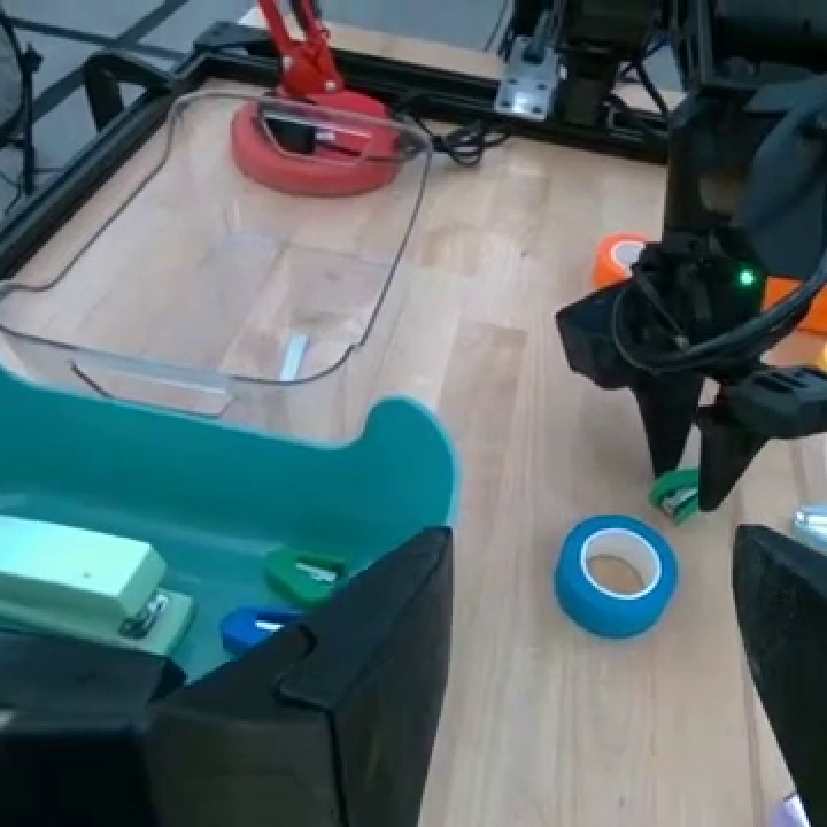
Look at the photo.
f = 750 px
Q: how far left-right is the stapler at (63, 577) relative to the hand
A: My estimate is 19.8 cm to the left.
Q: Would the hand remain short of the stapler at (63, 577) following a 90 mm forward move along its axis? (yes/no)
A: yes
